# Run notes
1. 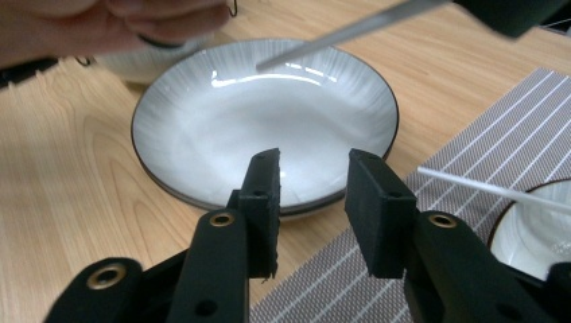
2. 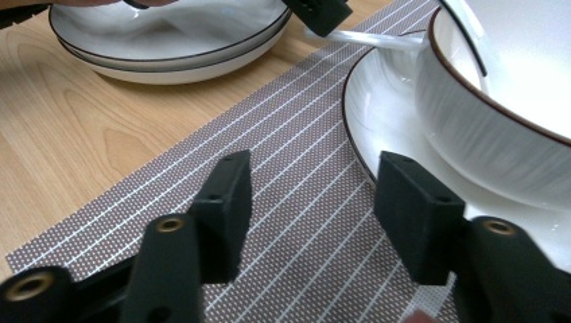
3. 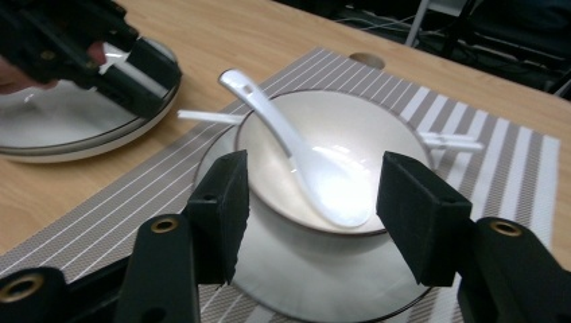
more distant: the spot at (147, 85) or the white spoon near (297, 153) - The spot at (147, 85).
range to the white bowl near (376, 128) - 20.0 centimetres.
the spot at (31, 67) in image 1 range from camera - 13.8 centimetres.
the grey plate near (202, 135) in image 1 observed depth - 22.3 centimetres.
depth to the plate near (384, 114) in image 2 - 18.4 centimetres.
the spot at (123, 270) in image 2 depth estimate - 6.6 centimetres.
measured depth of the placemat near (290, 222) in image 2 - 15.1 centimetres.
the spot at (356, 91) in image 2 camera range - 17.4 centimetres.
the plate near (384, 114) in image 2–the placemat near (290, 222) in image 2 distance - 9.2 centimetres.
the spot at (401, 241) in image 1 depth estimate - 7.3 centimetres.
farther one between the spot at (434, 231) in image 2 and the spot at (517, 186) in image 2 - The spot at (517, 186) in image 2.
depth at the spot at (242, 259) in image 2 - 14.0 centimetres.
